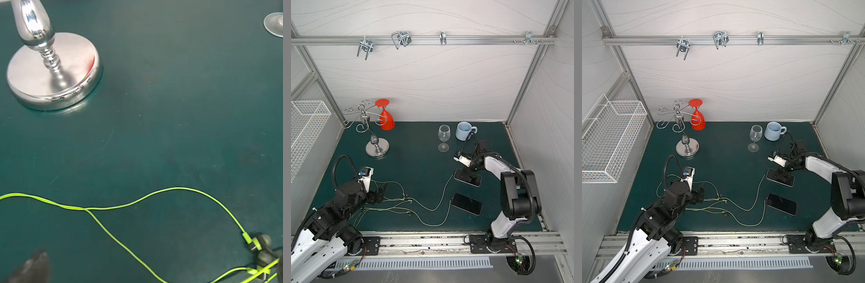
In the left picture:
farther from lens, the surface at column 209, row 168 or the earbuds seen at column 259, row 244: the surface at column 209, row 168
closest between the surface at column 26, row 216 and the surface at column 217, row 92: the surface at column 26, row 216
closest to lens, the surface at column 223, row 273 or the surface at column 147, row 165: the surface at column 223, row 273
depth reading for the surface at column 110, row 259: 10 inches
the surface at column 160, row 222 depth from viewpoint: 11 inches
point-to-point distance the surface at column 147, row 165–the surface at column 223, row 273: 6 inches
